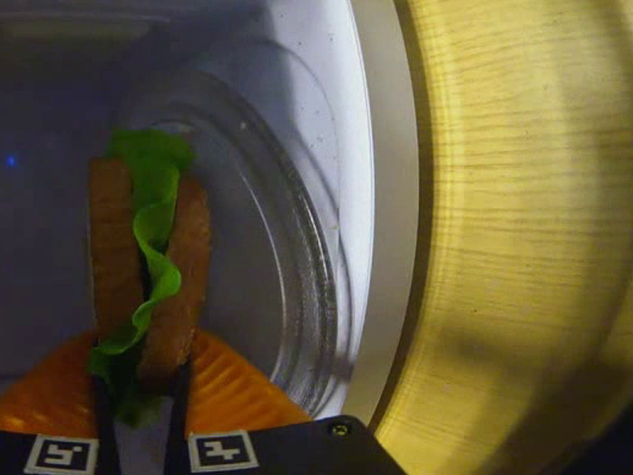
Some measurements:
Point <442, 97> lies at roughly 144 mm from the camera.
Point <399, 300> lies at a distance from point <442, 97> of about 88 mm.
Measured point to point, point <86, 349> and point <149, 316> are 29 mm apart.
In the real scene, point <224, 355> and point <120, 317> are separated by 37 mm, point to point.
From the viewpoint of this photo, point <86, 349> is 106 mm away.
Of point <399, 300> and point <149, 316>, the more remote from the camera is point <399, 300>.
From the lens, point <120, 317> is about 99 mm away.
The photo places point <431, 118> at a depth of 150 mm.
